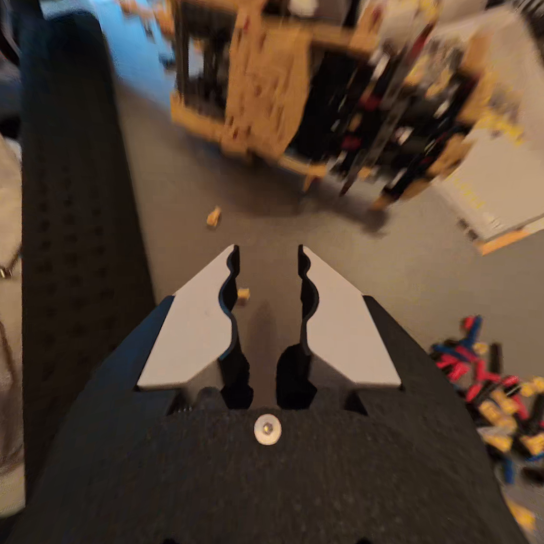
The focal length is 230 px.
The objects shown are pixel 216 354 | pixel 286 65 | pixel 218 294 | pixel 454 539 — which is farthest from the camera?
pixel 286 65

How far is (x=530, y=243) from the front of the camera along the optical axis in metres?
0.207

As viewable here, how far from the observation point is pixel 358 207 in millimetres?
225

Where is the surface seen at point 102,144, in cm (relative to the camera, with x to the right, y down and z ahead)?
(-17.5, -13.2, 23.5)

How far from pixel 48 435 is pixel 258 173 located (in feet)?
0.886

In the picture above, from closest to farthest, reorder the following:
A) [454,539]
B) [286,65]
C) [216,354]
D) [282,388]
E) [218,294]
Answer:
[454,539] → [216,354] → [218,294] → [286,65] → [282,388]

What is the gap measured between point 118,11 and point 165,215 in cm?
36.6

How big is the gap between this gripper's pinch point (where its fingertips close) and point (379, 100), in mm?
130

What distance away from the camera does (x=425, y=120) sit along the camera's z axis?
0.520ft

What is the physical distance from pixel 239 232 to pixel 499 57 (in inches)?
13.84

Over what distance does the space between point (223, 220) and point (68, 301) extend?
0.471 ft

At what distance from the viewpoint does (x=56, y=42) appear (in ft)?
0.937

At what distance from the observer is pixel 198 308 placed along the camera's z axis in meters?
0.086

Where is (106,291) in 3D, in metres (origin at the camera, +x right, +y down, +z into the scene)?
(-0.135, 0.016, 0.186)

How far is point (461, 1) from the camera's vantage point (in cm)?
27.0

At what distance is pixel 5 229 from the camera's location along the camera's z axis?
0.210 meters

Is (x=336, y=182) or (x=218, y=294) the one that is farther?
(x=336, y=182)

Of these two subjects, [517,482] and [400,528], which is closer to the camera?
[400,528]

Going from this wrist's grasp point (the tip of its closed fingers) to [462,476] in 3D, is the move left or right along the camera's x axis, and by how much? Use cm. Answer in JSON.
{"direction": "right", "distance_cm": 3.9}

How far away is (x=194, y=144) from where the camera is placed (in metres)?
0.257

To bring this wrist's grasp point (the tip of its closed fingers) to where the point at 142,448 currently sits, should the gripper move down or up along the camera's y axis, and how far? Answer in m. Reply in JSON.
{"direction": "down", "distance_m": 0.051}

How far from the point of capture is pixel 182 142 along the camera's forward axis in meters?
0.258

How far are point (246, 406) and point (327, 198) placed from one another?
200mm

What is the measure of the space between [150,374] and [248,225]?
6.93 inches

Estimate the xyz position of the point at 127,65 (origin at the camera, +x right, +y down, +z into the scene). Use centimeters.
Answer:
(-19.1, -27.3, 30.1)

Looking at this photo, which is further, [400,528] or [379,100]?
[379,100]

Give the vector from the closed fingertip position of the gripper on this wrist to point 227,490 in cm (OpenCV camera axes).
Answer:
(-0.7, 5.5, -11.1)
